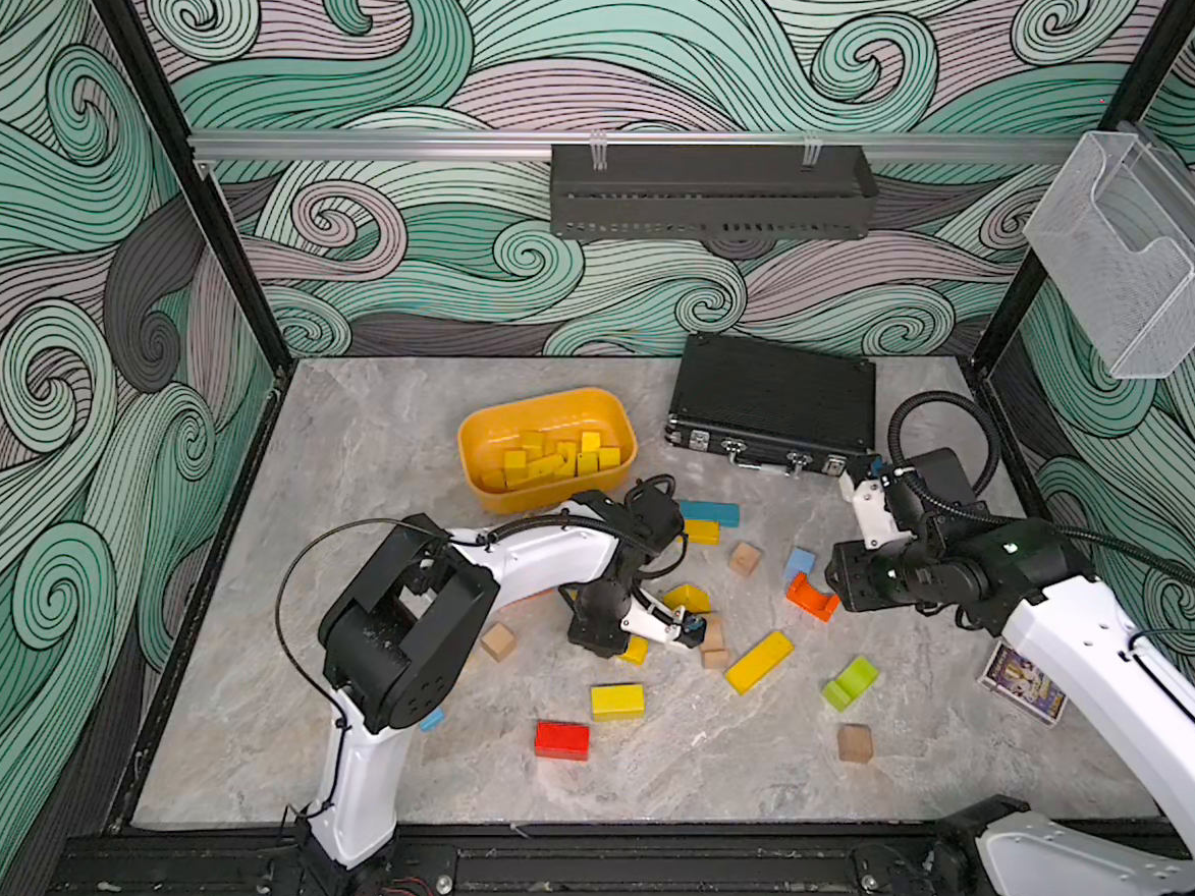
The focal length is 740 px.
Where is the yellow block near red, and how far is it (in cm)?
(606, 703), 84.8 cm
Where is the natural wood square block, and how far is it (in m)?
(744, 558), 0.973 m
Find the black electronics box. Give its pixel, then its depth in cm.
(724, 387), 115.3 cm
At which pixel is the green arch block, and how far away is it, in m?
(848, 687), 0.867 m
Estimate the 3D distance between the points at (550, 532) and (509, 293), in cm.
63.8
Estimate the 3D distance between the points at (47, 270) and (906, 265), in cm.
110.7
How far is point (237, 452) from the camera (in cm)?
114.3
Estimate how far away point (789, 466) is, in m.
1.063
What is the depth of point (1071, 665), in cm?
48.8
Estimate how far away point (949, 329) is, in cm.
124.4
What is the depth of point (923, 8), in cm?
86.1
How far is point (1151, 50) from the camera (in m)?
0.872
